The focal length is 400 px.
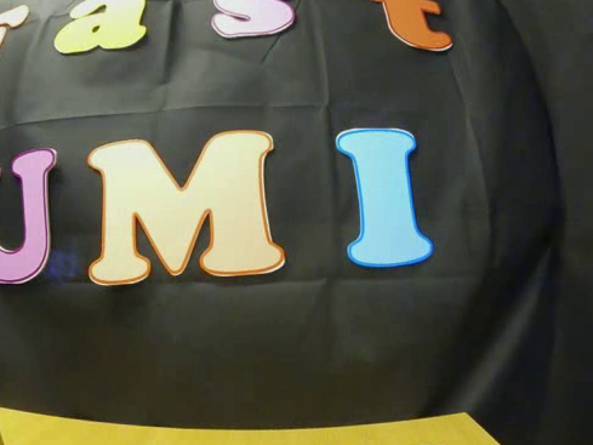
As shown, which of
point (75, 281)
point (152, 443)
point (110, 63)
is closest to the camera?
point (152, 443)

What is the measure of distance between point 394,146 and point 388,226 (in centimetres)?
18.7

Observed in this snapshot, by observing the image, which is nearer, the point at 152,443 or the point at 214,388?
the point at 152,443

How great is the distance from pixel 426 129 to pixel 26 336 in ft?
3.164

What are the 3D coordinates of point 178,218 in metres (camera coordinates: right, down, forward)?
(-0.215, -0.011, 0.691)

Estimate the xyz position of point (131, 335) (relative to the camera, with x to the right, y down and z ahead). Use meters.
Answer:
(-0.309, 0.234, 0.647)

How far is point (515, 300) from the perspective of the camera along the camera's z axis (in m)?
0.758

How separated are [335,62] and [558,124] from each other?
0.596 meters

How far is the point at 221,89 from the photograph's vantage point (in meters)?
0.754

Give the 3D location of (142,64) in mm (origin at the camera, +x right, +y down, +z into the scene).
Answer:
(-320, -410, 743)

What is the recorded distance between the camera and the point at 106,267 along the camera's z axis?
0.659 meters

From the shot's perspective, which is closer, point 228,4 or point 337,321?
point 337,321

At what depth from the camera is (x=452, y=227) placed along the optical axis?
28.96 inches

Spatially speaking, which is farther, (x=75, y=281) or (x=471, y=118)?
(x=471, y=118)

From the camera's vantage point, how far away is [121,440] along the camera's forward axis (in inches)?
20.79

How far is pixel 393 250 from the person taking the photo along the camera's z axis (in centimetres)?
71.2

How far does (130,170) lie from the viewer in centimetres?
69.7

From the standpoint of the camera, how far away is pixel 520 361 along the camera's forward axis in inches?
28.83

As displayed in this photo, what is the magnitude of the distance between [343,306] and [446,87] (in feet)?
1.983

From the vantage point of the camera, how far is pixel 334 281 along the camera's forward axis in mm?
696

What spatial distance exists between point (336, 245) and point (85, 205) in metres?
0.490

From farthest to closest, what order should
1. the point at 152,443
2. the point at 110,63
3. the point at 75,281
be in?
the point at 110,63 > the point at 75,281 > the point at 152,443

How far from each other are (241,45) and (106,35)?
1.093ft
